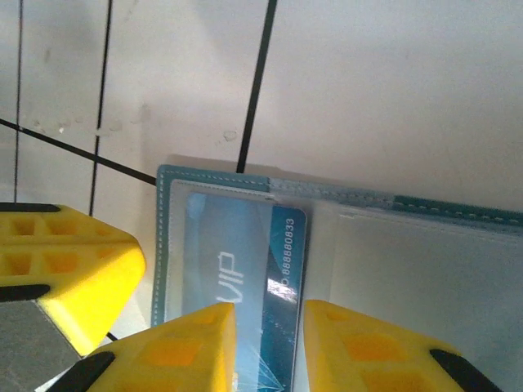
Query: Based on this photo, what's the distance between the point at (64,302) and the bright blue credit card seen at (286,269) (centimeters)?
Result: 7.1
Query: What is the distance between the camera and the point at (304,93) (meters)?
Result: 0.112
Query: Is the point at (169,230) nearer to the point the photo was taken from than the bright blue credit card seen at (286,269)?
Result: No
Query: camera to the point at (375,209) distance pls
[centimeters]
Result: 10.1
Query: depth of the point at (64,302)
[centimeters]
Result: 9.8
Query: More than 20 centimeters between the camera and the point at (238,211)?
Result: No
